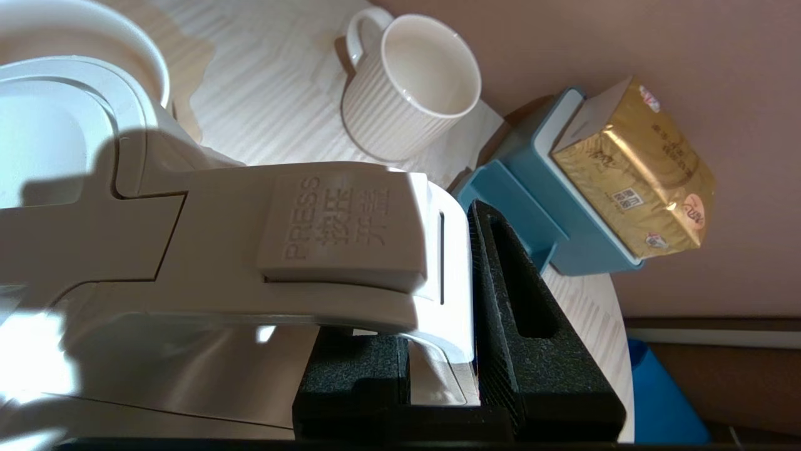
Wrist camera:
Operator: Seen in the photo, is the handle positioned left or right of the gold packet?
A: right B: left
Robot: B: left
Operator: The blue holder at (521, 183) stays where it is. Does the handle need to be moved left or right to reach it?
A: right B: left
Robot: A: right
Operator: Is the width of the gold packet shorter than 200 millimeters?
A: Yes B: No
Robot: A: Yes
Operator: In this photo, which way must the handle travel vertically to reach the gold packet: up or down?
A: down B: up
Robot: A: down
